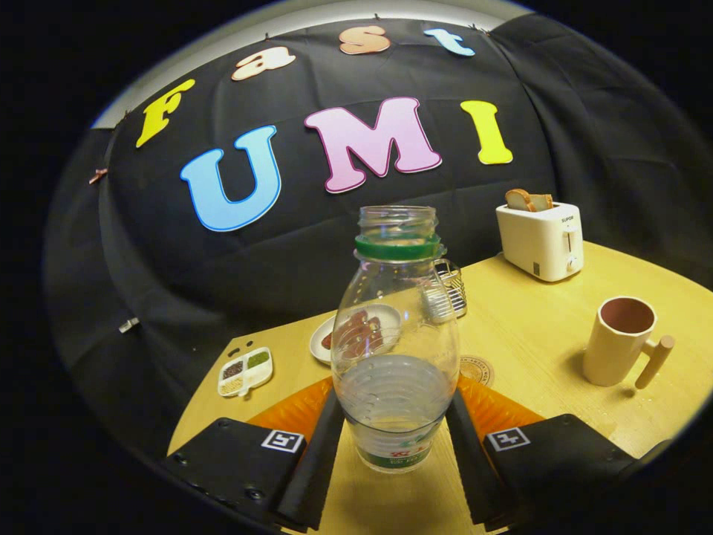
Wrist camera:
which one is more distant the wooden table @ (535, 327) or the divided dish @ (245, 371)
The divided dish
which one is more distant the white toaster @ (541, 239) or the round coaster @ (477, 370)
The white toaster
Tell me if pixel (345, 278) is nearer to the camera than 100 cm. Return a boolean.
True
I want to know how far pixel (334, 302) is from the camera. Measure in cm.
69.3 cm
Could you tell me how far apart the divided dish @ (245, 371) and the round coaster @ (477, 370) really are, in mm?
441 mm
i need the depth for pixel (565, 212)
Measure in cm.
33.3 cm
